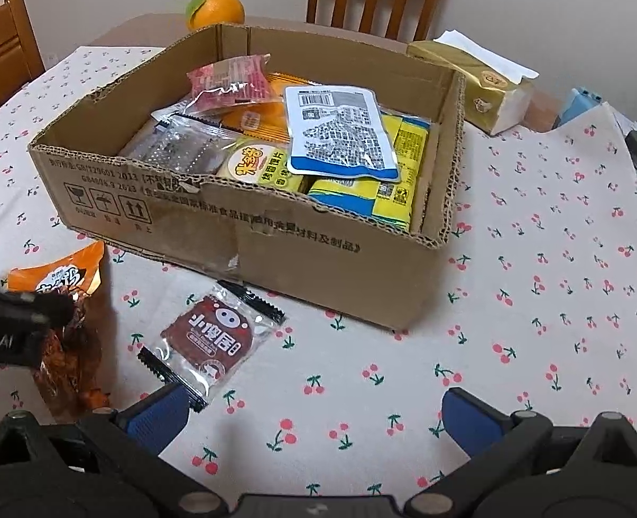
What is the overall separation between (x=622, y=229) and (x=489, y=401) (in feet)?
0.844

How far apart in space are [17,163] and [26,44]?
1.020 feet

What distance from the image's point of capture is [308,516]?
50mm

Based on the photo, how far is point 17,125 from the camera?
33.9cm

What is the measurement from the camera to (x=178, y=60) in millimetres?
314

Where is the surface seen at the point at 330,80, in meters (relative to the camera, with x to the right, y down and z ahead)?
(0.012, -0.181, 0.368)

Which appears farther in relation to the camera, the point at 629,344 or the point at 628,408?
the point at 629,344

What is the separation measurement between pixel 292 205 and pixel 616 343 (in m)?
0.266

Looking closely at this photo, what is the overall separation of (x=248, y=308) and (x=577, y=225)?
12.18 inches

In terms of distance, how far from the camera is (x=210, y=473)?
0.165 meters

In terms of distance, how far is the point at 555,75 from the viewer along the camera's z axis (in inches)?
39.51

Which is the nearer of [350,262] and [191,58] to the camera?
[350,262]

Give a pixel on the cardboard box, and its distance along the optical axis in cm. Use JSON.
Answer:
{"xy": [278, 231], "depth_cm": 18.6}

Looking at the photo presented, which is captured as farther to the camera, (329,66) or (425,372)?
(329,66)

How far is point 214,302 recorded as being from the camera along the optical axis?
0.721ft

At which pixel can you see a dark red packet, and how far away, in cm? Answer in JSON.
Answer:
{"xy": [214, 339], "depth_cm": 20.5}

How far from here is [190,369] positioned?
7.64 inches

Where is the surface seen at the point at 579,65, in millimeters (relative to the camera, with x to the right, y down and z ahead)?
(825, -643, 944)

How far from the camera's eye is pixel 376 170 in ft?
0.853
